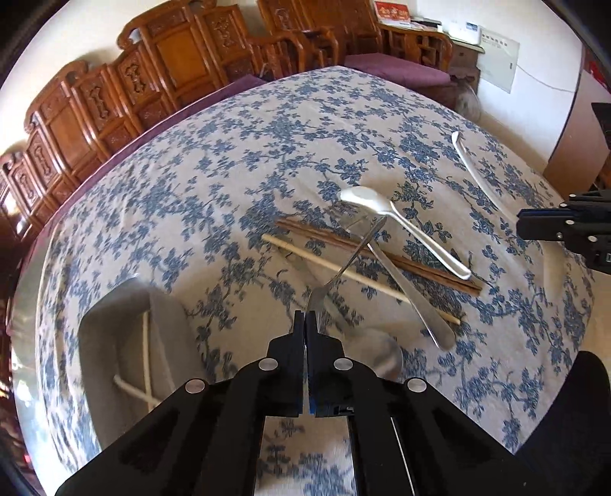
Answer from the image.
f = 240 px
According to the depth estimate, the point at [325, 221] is 23.0 cm from the camera.
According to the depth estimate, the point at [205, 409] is 6.0 cm from the camera.
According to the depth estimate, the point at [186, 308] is 20.5 cm from the camera.
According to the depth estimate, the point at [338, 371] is 7.7 cm from the camera.
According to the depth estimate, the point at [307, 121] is 33.9 cm from the camera.
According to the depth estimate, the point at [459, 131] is 29.2 cm from the camera.
